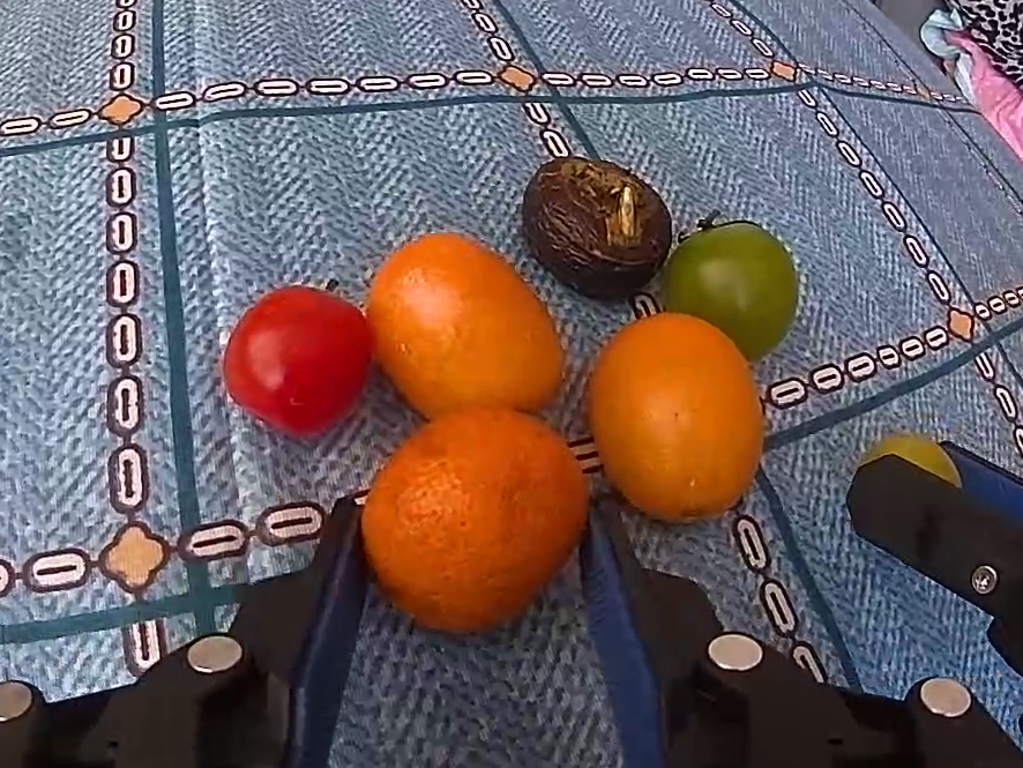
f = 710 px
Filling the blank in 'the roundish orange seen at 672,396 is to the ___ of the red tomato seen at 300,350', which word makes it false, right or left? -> left
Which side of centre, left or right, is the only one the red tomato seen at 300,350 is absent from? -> right
